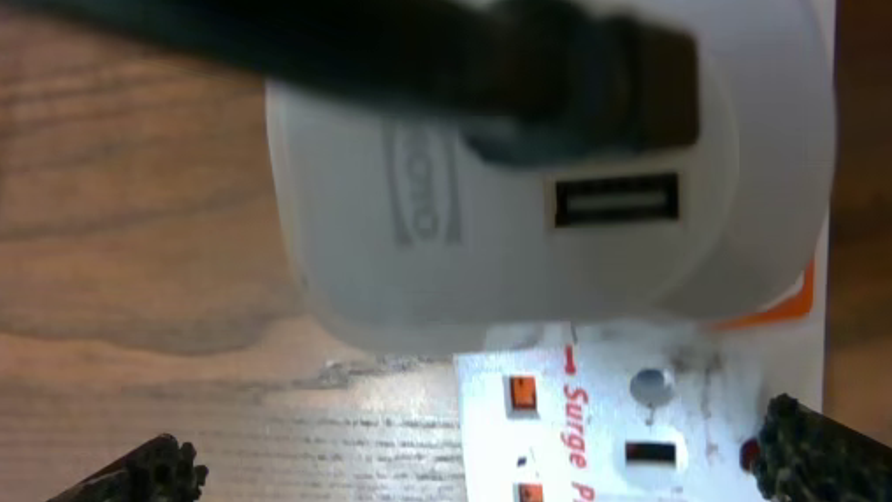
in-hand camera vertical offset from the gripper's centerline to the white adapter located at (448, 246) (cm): 4.4 up
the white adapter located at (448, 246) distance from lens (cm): 6.8
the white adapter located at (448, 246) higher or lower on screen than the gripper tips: higher
